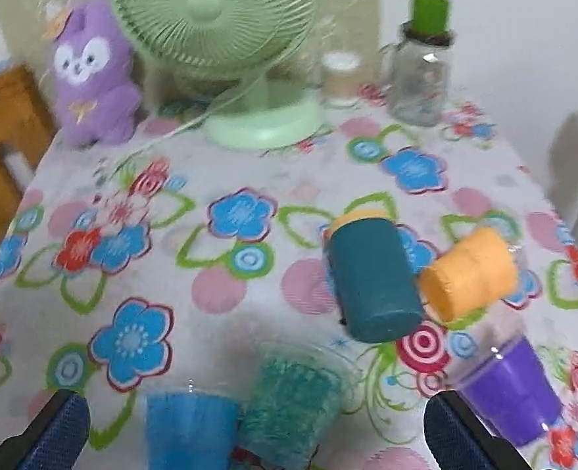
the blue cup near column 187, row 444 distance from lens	23 cm
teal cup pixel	column 290, row 414
